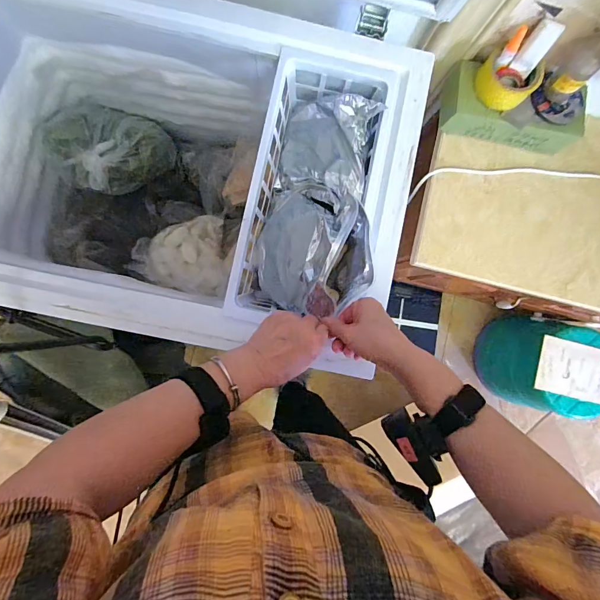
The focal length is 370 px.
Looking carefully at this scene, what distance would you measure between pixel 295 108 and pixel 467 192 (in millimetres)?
392

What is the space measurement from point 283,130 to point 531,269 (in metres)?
0.578

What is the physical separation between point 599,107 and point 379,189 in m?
0.810

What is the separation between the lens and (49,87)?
2.159ft

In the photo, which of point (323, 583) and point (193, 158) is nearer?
point (323, 583)

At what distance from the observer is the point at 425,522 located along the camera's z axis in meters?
0.271

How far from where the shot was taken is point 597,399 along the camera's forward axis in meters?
1.019

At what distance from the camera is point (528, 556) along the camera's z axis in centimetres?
25.6

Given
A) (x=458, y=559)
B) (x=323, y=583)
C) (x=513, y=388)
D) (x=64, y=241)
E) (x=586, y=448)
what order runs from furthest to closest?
(x=586, y=448)
(x=513, y=388)
(x=64, y=241)
(x=458, y=559)
(x=323, y=583)

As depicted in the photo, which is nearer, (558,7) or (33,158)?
(558,7)

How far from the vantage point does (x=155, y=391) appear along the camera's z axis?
1.097 feet

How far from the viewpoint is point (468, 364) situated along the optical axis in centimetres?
132.2

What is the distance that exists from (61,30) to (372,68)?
499mm

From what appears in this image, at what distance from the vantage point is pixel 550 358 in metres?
1.014

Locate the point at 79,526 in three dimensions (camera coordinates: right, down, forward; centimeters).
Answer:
(-13.7, 14.0, 23.5)

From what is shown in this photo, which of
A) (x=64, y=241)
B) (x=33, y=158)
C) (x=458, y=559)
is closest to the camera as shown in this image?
(x=458, y=559)

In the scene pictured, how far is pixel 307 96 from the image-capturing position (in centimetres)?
59.9

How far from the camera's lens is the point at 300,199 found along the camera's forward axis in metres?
0.554

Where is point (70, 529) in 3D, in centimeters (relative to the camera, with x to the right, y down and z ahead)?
(-13.7, 13.6, 22.6)

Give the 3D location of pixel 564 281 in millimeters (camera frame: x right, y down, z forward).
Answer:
(555, -43, 783)

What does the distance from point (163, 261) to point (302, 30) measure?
498 millimetres

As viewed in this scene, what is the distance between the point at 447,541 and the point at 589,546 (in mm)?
99
